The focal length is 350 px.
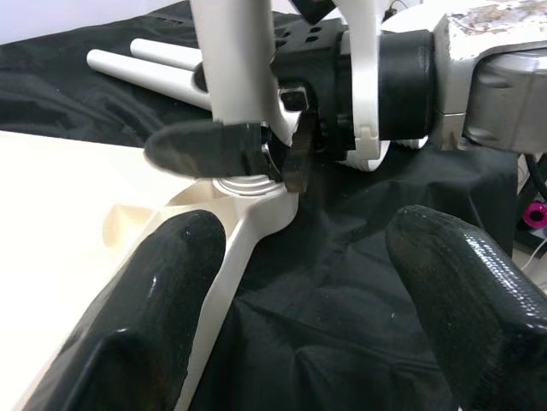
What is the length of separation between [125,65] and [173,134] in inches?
10.03

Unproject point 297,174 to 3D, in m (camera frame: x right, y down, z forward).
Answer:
(0.008, -0.012, 0.135)

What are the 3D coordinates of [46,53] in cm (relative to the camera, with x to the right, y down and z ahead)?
(-27.7, -18.1, 41.2)

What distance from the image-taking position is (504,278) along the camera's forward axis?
61 millimetres

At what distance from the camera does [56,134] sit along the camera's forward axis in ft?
0.988

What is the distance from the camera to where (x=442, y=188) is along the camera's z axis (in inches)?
9.34

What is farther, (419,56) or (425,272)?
(419,56)

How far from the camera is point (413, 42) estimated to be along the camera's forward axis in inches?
5.05

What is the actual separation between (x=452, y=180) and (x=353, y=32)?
16.0 cm

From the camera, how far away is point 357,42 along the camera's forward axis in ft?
0.398

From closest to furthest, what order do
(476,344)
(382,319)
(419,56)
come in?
(476,344) < (419,56) < (382,319)

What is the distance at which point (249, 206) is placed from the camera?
178mm

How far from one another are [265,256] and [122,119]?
205 mm

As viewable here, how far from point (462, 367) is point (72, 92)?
397 millimetres

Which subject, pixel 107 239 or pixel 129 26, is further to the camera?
pixel 129 26

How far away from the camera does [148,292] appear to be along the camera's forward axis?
61mm

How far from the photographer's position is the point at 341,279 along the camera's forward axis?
0.192 metres

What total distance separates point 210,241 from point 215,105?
91 millimetres

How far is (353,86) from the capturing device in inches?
5.03

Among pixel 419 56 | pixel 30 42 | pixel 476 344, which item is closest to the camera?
pixel 476 344

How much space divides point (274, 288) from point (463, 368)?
132 mm

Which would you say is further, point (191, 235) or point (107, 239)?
point (107, 239)

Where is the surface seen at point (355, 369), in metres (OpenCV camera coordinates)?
(0.036, 0.076, 0.158)
